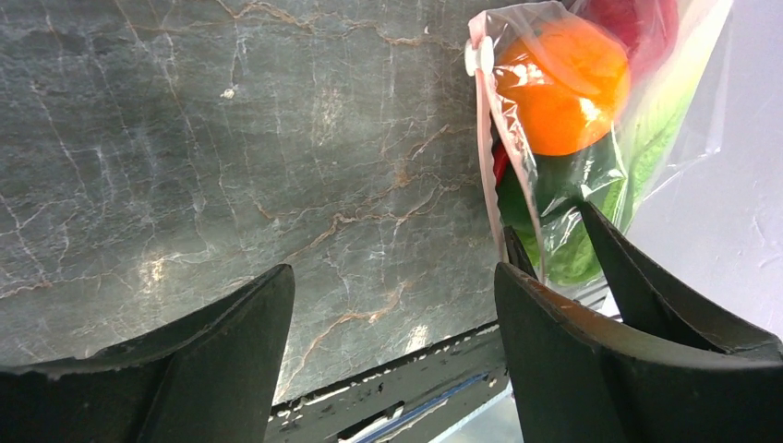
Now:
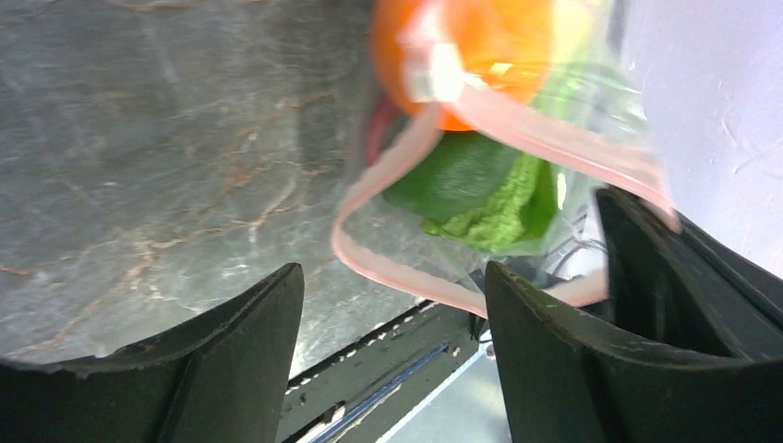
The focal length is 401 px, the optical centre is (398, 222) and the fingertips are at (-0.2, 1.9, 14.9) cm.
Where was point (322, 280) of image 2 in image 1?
[424, 282]
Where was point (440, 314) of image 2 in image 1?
[489, 342]
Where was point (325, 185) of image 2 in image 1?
[449, 201]
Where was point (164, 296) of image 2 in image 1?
[331, 262]
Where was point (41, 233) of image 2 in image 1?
[288, 189]
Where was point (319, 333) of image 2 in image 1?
[408, 329]
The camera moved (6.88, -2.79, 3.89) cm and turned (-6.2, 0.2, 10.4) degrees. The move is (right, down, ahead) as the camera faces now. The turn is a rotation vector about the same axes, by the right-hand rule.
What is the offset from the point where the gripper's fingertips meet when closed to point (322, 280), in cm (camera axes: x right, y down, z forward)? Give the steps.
In image 1: (424, 282)
Lens distortion: small
Corrected for the turn = (424, 282) rotated by (6.2, -0.2, -10.4) degrees = (429, 233)
Disparity in x = 429 - 322 = 107 px
Pixels from centre = 429 - 398 = 31 px
Depth = (focal length × move right - pixels from centre × move ahead) / disparity = (401 × 6.88 - 31 × 3.89) / 107 = (2758.88 - 120.59) / 107 = 2638.29 / 107 = 24.7 cm
Right of the camera = (x - centre x) × depth / focal length = (322 - 398) × 24.7 / 401 = -4.7 cm
Down from the camera = (y - centre y) × depth / focal length = (280 - 222) × 24.7 / 401 = 3.6 cm
From the fingertips = (right, down, depth) - fingertips = (-4.7, 3.6, 24.7) - (-0.2, 1.9, 14.9) = (-4.5, 1.7, 9.8) cm
If I closed now, would that point be between the fingertips? no
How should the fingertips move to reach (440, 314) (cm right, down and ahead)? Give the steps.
In image 1: (489, 342)
Lens distortion: small
Corrected for the turn = (489, 342) rotated by (6.2, -0.2, -10.4) degrees = (501, 279)
Disparity in x = 501 - 440 = 61 px
Pixels from centre = 501 - 398 = 103 px
Depth = (focal length × move right - pixels from centre × move ahead) / disparity = (401 × 6.88 - 103 × 3.89) / 61 = (2758.88 - 400.67) / 61 = 2358.21 / 61 = 38.7 cm
Right of the camera = (x - centre x) × depth / focal length = (440 - 398) × 38.7 / 401 = 4.1 cm
Down from the camera = (y - centre y) × depth / focal length = (314 - 222) × 38.7 / 401 = 8.9 cm
From the fingertips = (right, down, depth) - fingertips = (4.1, 8.9, 38.7) - (-0.2, 1.9, 14.9) = (4.3, 7.0, 23.8) cm
If I closed now, would that point be between the fingertips? no
